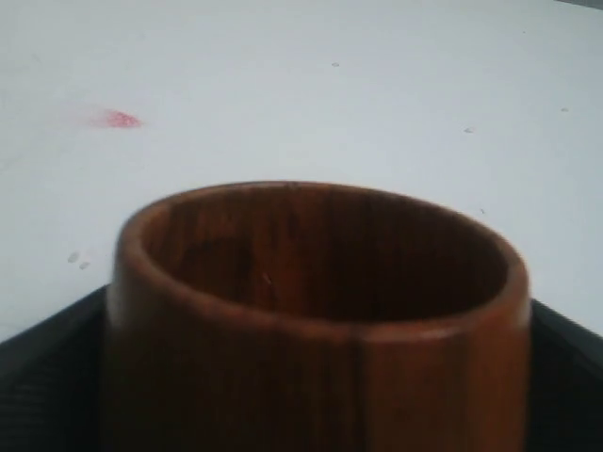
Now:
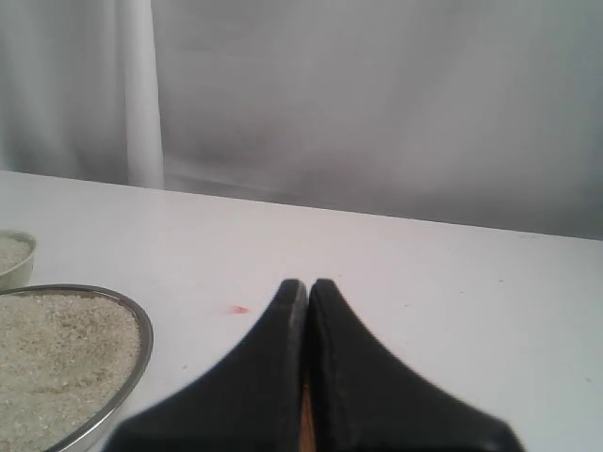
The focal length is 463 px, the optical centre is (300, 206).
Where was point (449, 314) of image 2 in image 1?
[566, 167]
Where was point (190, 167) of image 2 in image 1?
out of view
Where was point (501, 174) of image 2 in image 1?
out of view
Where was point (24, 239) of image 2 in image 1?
out of view
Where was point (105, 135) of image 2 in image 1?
out of view
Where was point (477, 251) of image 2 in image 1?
[581, 52]
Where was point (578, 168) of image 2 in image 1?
out of view
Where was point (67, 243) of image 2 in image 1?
out of view
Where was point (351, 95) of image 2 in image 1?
out of view
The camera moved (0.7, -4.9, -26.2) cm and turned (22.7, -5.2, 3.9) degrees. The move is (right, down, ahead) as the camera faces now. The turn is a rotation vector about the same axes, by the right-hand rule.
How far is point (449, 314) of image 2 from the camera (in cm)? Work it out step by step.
Same point in image 1: (566, 167)
Lens distortion: small
Corrected for the turn = (566, 167) rotated by (-22.7, 5.2, -3.9) degrees = (641, 337)
Parallax in x = 641 - 449 = 192 px
Pixels from centre = 641 - 300 = 341 px
Depth = (focal length * move right - pixels from centre * move ahead) / parallax = (463 * 0.7 - 341 * (-26.2)) / 192 = (324.1 - (-8934.2)) / 192 = 9258.3 / 192 = 48.2 cm
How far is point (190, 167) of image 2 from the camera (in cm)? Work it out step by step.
Same point in image 1: out of view, so can't triangulate
Estimated depth: about 93.2 cm
